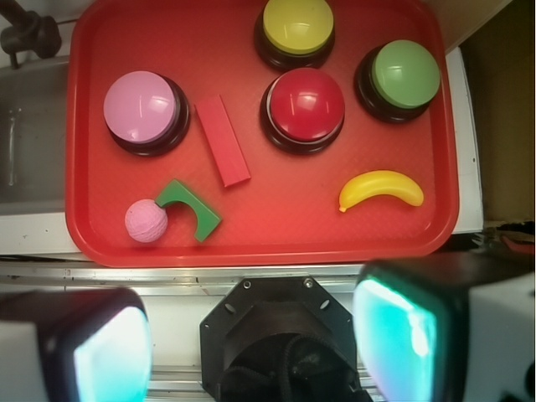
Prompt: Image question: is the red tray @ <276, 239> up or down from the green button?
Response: down

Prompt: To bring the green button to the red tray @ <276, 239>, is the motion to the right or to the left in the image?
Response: left

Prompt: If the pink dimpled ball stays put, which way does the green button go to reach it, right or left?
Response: left

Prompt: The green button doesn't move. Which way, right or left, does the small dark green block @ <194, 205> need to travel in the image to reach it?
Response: right

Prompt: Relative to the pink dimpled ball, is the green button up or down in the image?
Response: up

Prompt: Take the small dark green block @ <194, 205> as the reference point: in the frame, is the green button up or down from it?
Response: up

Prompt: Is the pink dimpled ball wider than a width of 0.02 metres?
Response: Yes

